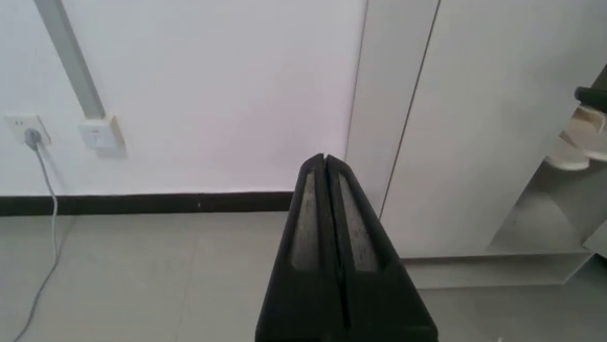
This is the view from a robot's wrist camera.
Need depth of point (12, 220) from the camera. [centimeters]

93.3 cm

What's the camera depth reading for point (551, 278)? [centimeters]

93.9 cm

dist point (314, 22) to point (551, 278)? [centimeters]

92.8 cm

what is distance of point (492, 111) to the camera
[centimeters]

54.0 cm

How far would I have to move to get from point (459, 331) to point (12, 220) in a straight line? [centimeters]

124.8 cm

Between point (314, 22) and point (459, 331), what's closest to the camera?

point (314, 22)

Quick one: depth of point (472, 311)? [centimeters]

87.0 cm

